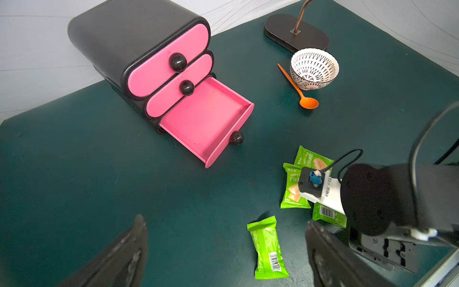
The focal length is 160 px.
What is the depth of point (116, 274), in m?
0.067
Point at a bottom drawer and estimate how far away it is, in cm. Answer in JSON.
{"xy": [212, 113], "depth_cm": 38.6}
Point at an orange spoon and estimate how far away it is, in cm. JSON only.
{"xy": [308, 103], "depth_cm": 40.3}
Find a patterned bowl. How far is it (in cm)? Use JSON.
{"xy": [314, 67], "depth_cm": 42.6}
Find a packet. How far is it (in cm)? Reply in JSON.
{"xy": [262, 229], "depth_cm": 27.8}
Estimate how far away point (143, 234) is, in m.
0.090
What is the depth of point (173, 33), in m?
0.263
